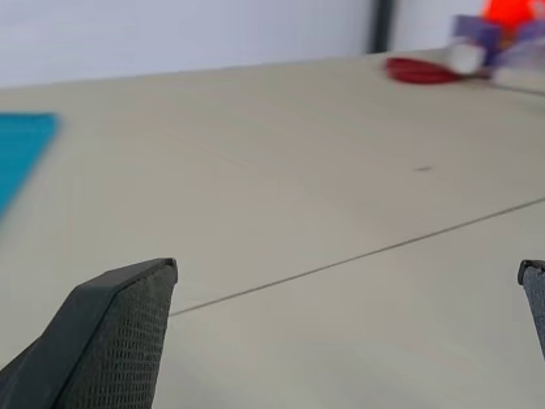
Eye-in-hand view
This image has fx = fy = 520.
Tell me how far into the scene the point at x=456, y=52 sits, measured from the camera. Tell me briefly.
Looking through the camera, the point at x=456, y=52 is about 22.9 inches away.
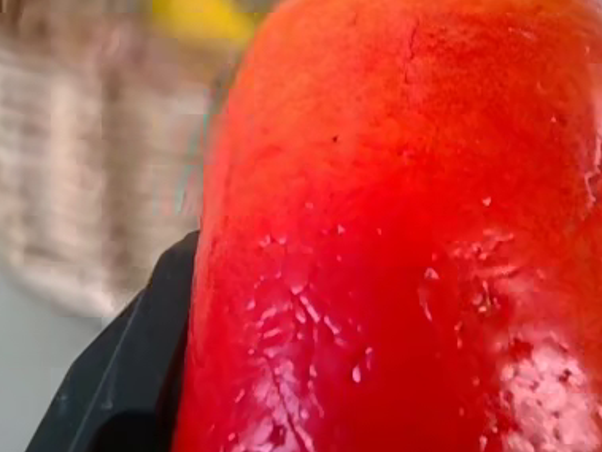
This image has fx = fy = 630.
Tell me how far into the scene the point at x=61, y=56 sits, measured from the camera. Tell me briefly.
Looking through the camera, the point at x=61, y=56 is about 6.5 inches away.
